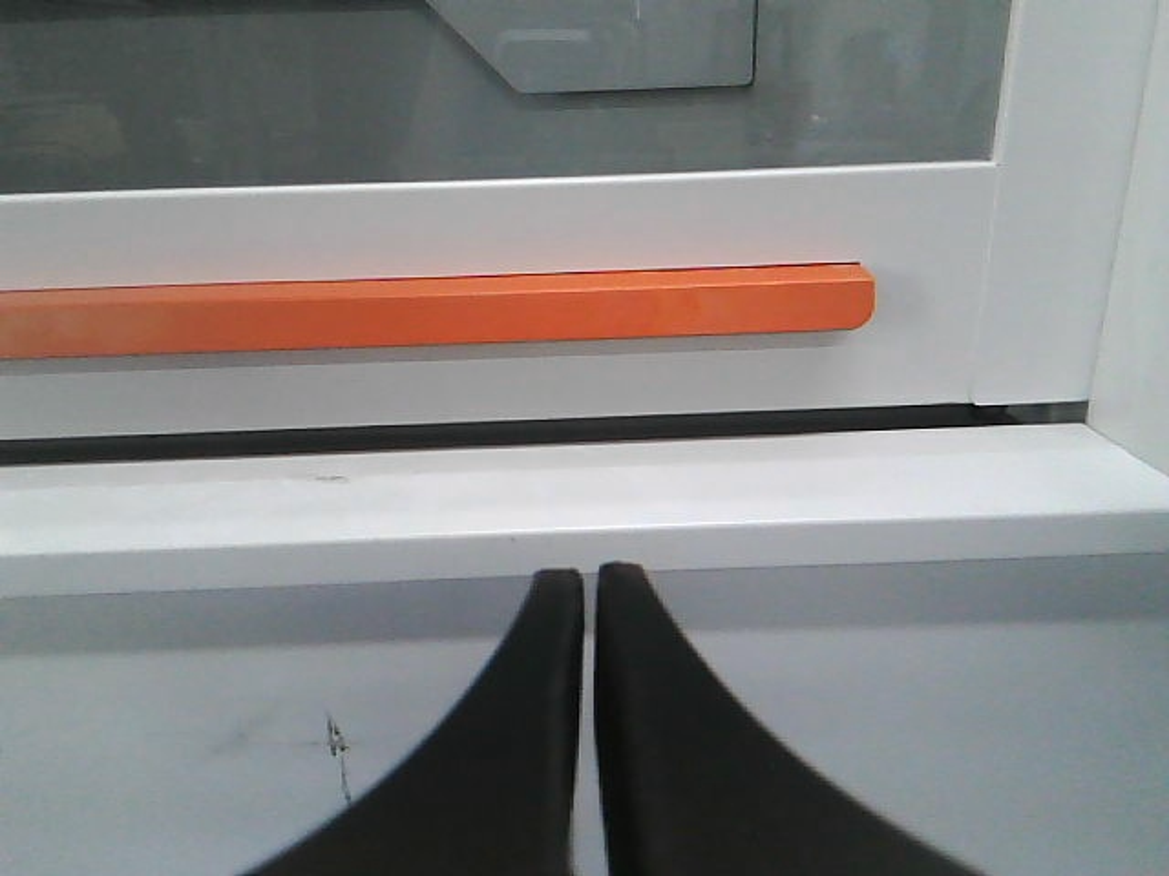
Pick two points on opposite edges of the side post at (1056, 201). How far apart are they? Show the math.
Physical span ≈ 5.2 cm
Opposite edges: (997, 195), (1124, 208)
Span in pixels = √((1124 - 997)² + (208 - 195)²) = 128 px
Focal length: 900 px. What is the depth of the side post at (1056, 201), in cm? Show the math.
Depth = focal length · physical span / span in pixels = 900 · 5.2 / 128 = 36.6 cm
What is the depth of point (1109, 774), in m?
0.383
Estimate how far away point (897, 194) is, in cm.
36.6
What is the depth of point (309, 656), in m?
0.374
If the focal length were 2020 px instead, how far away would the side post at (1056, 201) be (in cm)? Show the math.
Depth = focal length · physical span / span in pixels = 2020 · 5.2 / 128 = 82.1 cm
